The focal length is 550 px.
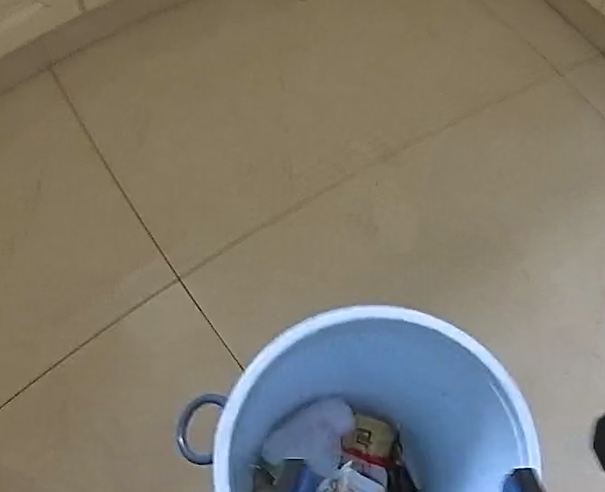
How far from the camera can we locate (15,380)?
68.6 centimetres

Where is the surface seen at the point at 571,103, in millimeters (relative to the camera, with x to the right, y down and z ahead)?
(495, -285, 1002)

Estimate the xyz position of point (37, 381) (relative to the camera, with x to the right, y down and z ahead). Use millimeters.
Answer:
(-350, 161, 686)

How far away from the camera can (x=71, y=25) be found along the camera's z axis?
84.6 centimetres

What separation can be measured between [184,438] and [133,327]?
161 millimetres

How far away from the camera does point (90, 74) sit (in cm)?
91.3

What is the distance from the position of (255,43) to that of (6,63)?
1.393ft

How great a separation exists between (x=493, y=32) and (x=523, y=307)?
23.24 inches

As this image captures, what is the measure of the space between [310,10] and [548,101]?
472 mm

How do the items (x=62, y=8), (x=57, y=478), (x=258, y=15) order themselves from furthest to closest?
(x=258, y=15), (x=62, y=8), (x=57, y=478)

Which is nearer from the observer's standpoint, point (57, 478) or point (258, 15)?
point (57, 478)

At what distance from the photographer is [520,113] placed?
969 millimetres

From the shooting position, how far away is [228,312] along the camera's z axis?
0.757m

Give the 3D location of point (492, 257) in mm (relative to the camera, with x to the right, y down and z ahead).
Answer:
(279, 14, 830)

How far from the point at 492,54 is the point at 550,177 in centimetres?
28.9

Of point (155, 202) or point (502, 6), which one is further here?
point (502, 6)

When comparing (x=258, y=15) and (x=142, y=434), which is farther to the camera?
(x=258, y=15)

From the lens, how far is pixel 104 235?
31.05 inches

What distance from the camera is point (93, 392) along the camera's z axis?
2.260 ft

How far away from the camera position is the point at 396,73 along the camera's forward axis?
38.52 inches

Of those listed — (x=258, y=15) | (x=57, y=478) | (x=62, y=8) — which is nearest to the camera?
(x=57, y=478)

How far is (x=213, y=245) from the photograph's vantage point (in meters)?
0.797

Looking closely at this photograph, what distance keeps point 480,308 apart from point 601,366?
20.8cm
